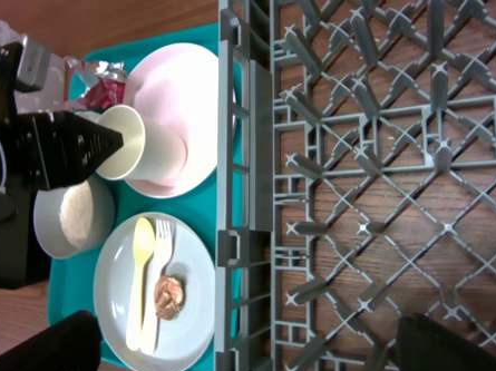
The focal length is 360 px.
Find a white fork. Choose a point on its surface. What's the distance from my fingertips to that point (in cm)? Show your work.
Where the fingertips would meet: pixel (246, 331), depth ≈ 9.5 cm
White fork: pixel (165, 243), depth ≈ 42.8 cm
Ahead = object depth − fingertip depth = 42.8 − 9.5 = 33.3 cm
Right of the fingertips ≈ -9.7 cm
Down from the fingertips ≈ 1.8 cm
Distance = √(ahead² + right² + down²) = √(33.3² + (-9.7)² + 1.8²) = 34.7 cm
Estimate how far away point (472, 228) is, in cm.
29.2
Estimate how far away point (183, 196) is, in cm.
43.3
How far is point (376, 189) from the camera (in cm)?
32.8
